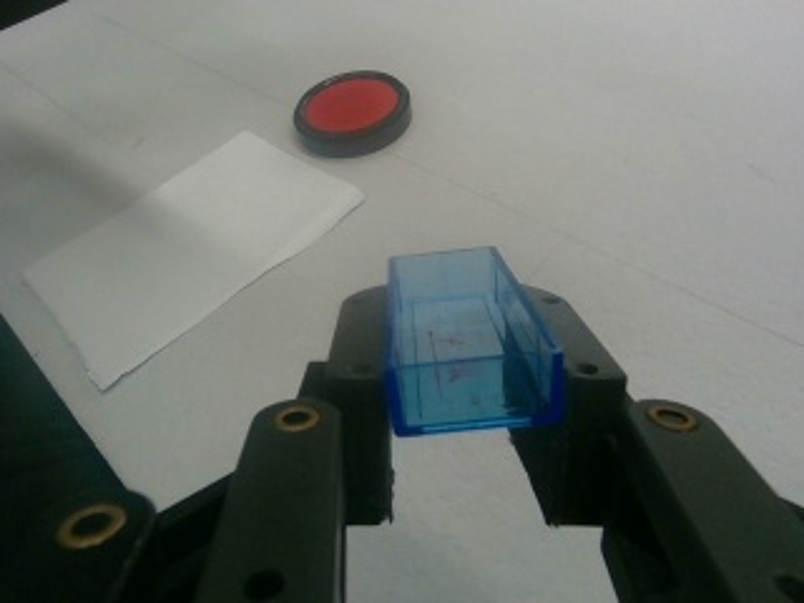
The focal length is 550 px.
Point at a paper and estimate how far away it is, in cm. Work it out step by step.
Pixel: (129, 285)
Edge pixels: (66, 329), (300, 163)
Apparent span = √((300 − 66)² + (329 − 163)²) = 287 px
Actual span ≈ 14.5 cm
Distance from the camera = focal length × actual span / apparent span = 550 × 14.5 / 287 = 27.8 cm
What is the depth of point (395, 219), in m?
0.27
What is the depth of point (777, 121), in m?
0.27
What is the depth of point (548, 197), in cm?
26.4
